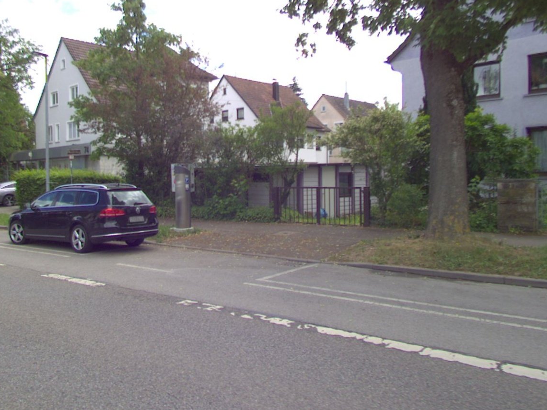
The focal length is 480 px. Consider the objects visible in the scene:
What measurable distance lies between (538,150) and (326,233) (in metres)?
5.82

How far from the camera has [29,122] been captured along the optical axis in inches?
1567

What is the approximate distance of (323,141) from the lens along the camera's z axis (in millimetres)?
13928

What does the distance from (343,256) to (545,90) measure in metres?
12.8

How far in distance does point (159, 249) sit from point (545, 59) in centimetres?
1549

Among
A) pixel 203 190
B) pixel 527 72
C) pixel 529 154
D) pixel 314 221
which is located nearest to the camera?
pixel 529 154

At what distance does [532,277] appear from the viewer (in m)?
7.71

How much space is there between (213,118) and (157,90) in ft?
8.18

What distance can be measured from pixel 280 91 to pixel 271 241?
42.3 m

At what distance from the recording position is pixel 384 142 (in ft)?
43.1

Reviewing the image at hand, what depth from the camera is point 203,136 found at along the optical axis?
52.5 feet

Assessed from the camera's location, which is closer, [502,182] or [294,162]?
[502,182]

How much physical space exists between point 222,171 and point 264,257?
24.5ft

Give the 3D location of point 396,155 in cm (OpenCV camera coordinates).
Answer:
(322, -128, 1331)

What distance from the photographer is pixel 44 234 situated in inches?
423

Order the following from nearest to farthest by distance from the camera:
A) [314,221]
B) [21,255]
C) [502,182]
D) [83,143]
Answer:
1. [21,255]
2. [502,182]
3. [314,221]
4. [83,143]

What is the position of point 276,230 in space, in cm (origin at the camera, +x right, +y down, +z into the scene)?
(5, 68, 1364)

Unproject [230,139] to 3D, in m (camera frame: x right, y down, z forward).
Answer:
(-1.54, -2.29, 16.97)

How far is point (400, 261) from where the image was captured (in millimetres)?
8892

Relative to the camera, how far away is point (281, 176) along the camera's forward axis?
16613 millimetres

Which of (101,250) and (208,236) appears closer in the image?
(101,250)

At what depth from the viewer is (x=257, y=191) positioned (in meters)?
18.7

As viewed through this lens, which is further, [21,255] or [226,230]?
[226,230]
